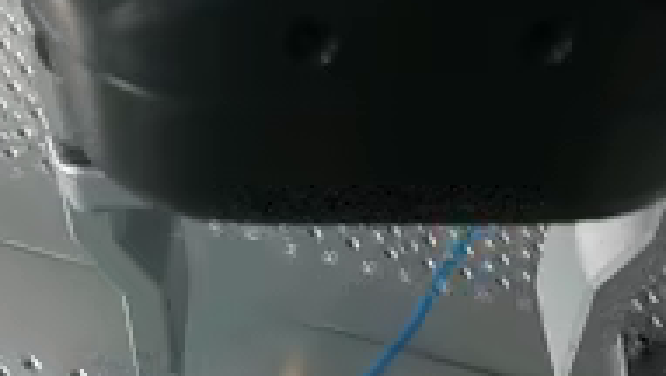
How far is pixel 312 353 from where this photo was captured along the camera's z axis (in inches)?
18.34

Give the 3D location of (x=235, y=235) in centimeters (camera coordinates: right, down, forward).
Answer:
(-4.8, 2.3, 52.3)

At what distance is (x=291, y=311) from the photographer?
48.6 cm

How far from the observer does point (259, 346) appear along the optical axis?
18.19 inches

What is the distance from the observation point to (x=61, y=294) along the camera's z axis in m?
0.458

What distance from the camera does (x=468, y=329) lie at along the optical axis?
50.6 cm

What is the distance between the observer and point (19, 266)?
46.7 cm

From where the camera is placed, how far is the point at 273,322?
18.79 inches

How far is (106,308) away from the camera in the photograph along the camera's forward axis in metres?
0.458

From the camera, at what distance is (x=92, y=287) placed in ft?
1.531
